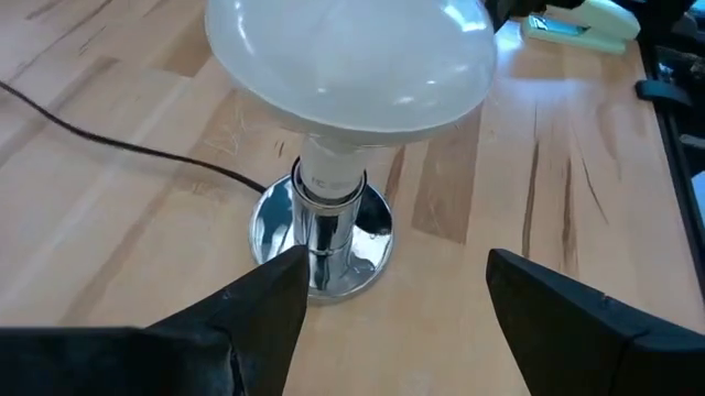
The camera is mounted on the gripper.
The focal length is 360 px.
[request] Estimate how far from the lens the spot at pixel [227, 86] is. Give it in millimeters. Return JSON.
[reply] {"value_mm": 332}
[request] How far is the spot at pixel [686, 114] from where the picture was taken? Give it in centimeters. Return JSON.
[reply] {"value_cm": 38.4}
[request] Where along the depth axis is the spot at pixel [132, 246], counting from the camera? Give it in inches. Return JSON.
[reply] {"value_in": 9.6}
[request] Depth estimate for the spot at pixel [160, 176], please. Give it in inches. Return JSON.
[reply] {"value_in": 10.8}
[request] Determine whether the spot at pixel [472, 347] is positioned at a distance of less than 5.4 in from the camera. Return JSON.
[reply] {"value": false}
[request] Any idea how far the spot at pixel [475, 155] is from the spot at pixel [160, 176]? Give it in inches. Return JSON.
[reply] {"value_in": 10.5}
